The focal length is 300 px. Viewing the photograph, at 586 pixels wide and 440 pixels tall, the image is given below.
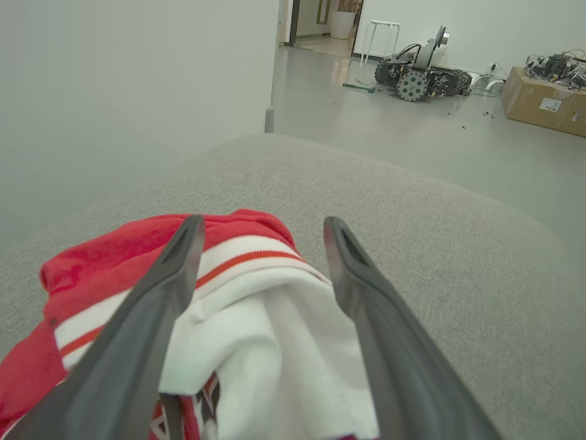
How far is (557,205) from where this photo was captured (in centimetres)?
141.2

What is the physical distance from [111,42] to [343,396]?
2.071 feet

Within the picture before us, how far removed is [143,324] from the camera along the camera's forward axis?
64mm

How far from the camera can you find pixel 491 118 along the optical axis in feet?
7.723

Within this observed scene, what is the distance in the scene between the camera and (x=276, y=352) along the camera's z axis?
0.366 feet

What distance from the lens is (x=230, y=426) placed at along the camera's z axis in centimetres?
9.8

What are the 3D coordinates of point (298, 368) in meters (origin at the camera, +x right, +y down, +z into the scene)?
(0.002, 0.058, 0.118)

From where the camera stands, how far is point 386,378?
6.5 cm

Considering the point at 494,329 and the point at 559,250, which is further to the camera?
the point at 559,250

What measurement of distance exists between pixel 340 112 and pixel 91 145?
184.0 centimetres

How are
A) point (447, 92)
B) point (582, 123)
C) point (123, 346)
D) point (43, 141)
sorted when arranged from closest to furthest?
point (123, 346)
point (43, 141)
point (582, 123)
point (447, 92)

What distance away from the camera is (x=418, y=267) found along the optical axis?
11.41 inches

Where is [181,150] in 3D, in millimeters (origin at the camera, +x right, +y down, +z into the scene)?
(-290, -182, 746)

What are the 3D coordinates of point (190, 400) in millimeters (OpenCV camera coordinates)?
(-36, 64, 102)

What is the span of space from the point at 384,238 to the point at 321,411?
22.6 cm

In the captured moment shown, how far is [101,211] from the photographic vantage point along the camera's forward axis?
29.3cm

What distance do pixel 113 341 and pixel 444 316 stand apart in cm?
25.2

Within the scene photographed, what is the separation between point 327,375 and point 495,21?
353.5cm

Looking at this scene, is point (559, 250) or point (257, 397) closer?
point (257, 397)

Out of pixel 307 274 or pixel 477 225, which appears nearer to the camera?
pixel 307 274

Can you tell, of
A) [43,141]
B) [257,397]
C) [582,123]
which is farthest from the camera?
[582,123]

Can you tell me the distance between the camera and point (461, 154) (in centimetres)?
177.6

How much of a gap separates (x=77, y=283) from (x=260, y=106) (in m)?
0.967
